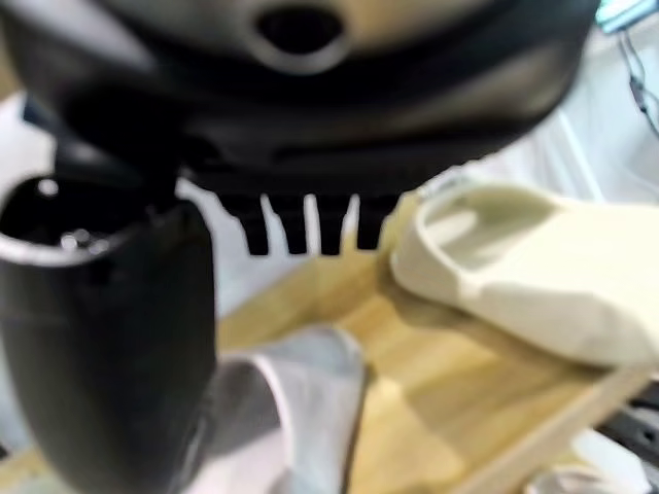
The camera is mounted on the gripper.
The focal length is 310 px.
**Need depth of pixel 452,253 from the camera.
[A] 13.0 cm
[B] 44.9 cm
[C] 19.7 cm
[D] 29.7 cm**
[C]

**Need depth of pixel 300,468 from the camera.
[A] 7.5 cm
[B] 13.3 cm**
[B]

**Need depth of pixel 368,364 from the camera.
[A] 21.0 cm
[B] 39.1 cm
[C] 11.3 cm**
[A]

**Need depth of pixel 450,283 from the camera.
[A] 19.2 cm
[B] 33.7 cm**
[A]

**Need depth of pixel 441,424 from the camera.
[A] 6.8 cm
[B] 14.3 cm
[C] 3.2 cm**
[B]

**Need depth of pixel 160,25 from the camera.
[A] 0.4 cm
[B] 1.9 cm
[C] 4.0 cm
[D] 0.9 cm**
[C]

**What distance is pixel 496,391 from the camera at?
[A] 30.3 cm
[B] 14.1 cm**
[B]

